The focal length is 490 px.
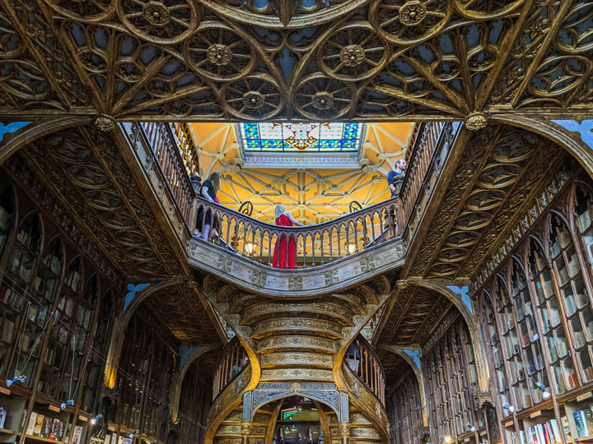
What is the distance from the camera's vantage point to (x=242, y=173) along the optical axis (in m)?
15.1

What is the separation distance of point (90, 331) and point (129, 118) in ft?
12.2

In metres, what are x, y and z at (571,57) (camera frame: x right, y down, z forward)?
(2.28, -1.36, 4.01)

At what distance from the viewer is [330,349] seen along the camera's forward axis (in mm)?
8992

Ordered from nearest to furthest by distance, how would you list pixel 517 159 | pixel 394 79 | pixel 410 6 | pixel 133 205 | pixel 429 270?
pixel 410 6 < pixel 394 79 < pixel 517 159 < pixel 133 205 < pixel 429 270

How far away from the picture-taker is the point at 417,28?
3.80 meters

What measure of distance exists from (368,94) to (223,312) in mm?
5446

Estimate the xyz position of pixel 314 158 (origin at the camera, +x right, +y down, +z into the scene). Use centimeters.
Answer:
(54, -196, 1492)

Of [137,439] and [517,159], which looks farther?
[137,439]

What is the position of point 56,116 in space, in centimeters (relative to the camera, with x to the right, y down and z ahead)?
(-225, -99, 455)

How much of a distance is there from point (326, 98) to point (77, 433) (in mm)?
5488

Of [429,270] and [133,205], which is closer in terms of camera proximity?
[133,205]

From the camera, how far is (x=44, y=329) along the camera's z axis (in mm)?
5801

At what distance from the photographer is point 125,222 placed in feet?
21.7

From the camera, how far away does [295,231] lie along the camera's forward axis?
9.27m

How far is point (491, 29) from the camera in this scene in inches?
149

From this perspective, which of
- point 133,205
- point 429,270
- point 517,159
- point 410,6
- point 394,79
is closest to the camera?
point 410,6

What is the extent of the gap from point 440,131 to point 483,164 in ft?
2.57

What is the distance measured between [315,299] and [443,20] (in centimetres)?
567

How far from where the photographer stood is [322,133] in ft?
47.6

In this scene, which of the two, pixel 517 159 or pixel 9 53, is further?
pixel 517 159

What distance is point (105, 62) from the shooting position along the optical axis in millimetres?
4098

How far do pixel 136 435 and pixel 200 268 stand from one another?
3.33 meters
